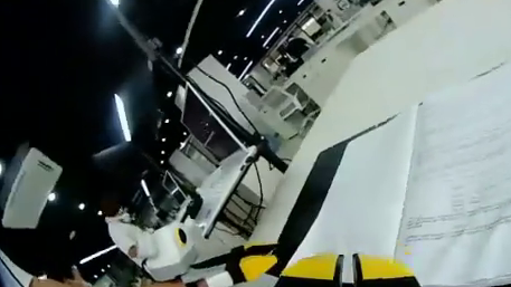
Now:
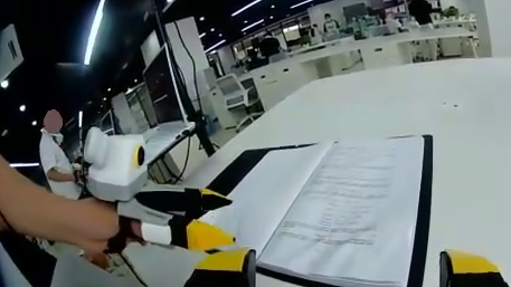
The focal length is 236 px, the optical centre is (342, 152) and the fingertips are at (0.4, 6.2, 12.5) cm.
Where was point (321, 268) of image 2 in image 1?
[477, 270]
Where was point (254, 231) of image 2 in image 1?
[373, 246]
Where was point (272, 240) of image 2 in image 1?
[399, 252]
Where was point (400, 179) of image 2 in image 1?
out of view
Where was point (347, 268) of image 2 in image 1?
[510, 259]
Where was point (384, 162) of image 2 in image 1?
[487, 106]
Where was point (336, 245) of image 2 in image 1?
[484, 231]
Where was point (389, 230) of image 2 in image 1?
out of view
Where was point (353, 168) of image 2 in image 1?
[456, 126]
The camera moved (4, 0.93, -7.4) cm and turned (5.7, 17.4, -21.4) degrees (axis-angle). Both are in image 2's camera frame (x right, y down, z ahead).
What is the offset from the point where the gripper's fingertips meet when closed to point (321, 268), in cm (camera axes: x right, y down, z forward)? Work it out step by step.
Match in image 1: (477, 270)
Lens distortion: too large to triangulate
Depth by eye ≈ 23.3 cm
Right of the camera ≈ -2.3 cm
Down from the camera ≈ 12.6 cm
From the fingertips = (right, down, depth) - fingertips = (-2.3, 12.6, 23.3) - (0.4, 6.2, 12.5) = (-2.7, 6.4, 10.8) cm
Between the fingers? no
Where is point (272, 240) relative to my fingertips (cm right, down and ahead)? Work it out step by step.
Match in image 1: (399, 252)
Lens distortion: small
Corrected for the turn = (399, 252) rotated by (-5.7, -17.4, 21.4) degrees = (282, 282)
Shift in y = 282 - 240 = 42 px
Pixels from centre = 282 - 152 = 130 px
Depth = (focal length * move down - pixels from centre * move ahead) / shift = (236 * 0.93 - 130 * (-7.4)) / 42 = (219.48 - (-962)) / 42 = 1181.48 / 42 = 28.1 cm
Right of the camera ≈ -9.1 cm
Down from the camera ≈ 11.4 cm
From the fingertips = (right, down, depth) - fingertips = (-9.1, 11.4, 28.1) - (0.4, 6.2, 12.5) = (-9.5, 5.2, 15.6) cm
Between the fingers? no
